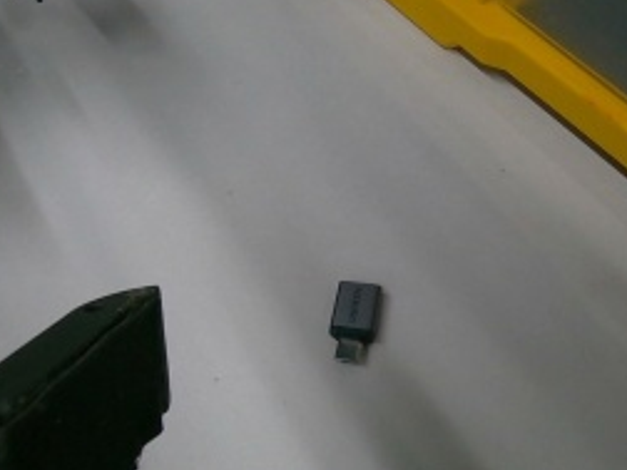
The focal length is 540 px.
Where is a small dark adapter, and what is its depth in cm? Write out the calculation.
Position in the image: (354, 314)
Edges: (349, 362), (359, 283)
Span in the image = sqrt((359 - 349)^2 + (362 - 283)^2) = 80 px
Actual span: about 2.6 cm
Distance = focal length * actual span / span in the image = 540 * 2.6 / 80 = 17.6 cm
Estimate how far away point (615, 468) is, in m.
0.15
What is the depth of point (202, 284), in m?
0.19
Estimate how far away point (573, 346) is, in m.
0.17
